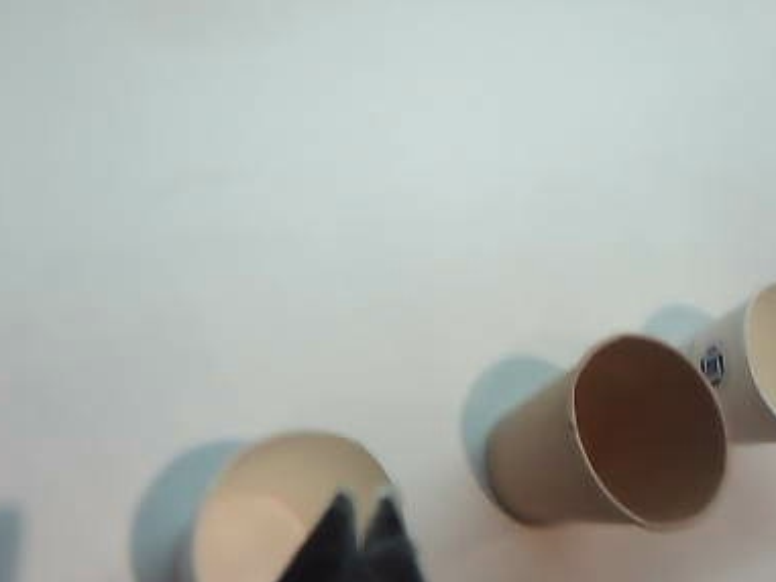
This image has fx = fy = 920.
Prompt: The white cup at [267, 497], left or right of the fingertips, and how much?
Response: 2.7 inches to the left.

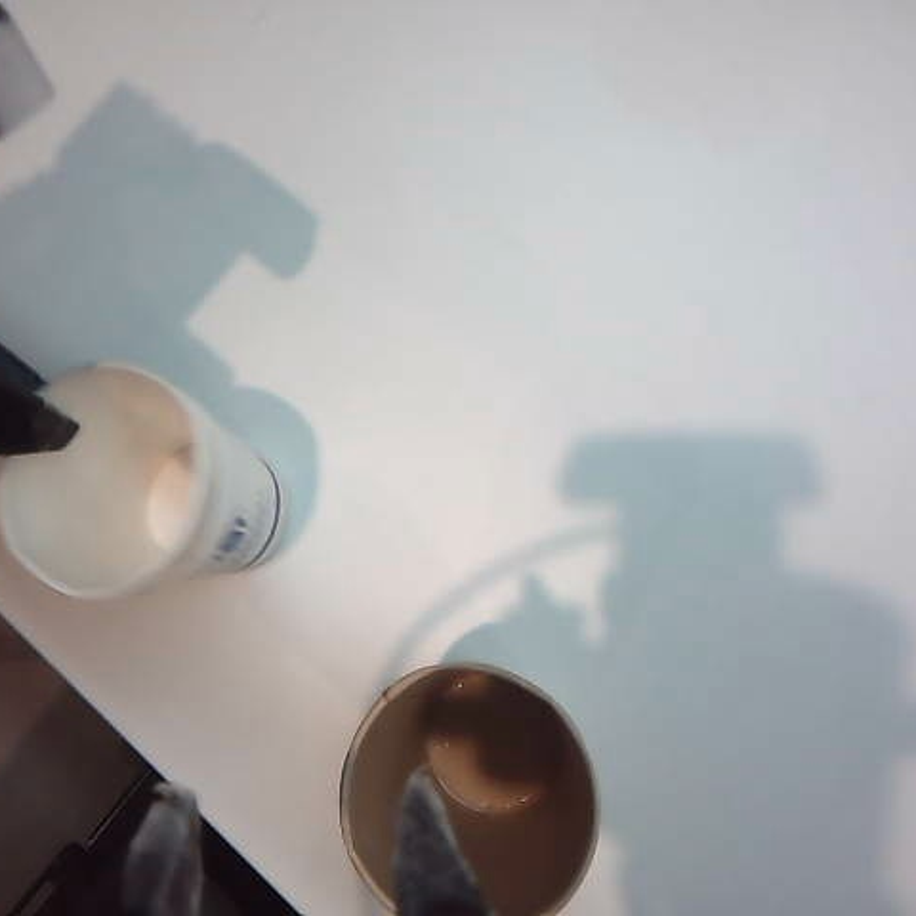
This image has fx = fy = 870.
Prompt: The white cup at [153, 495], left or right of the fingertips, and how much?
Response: 3.7 inches to the left.

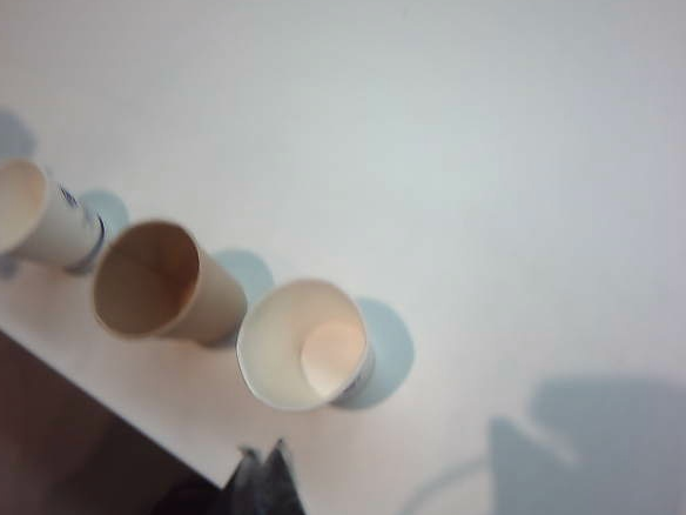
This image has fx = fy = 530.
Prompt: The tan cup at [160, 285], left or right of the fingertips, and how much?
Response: 4.3 inches to the left.

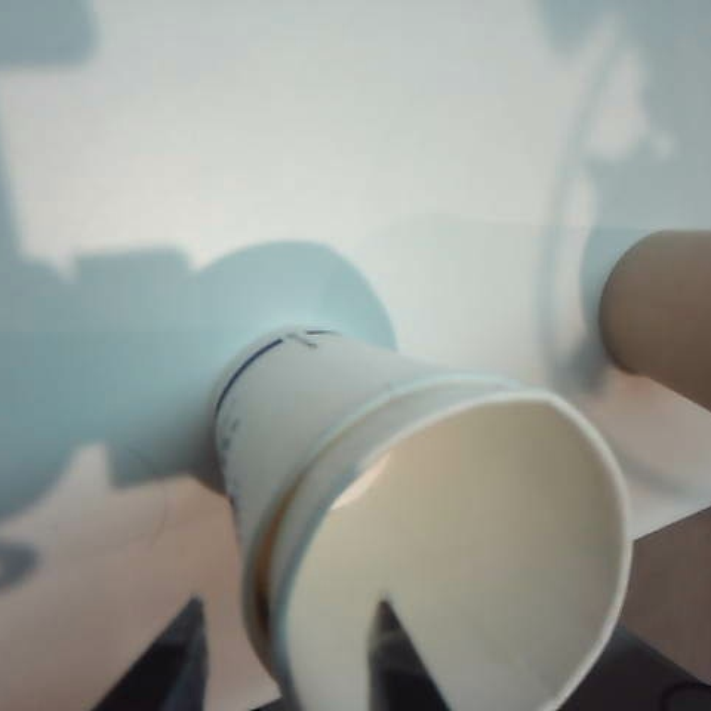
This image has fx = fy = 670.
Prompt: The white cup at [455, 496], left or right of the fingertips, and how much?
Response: 1.4 inches to the right.

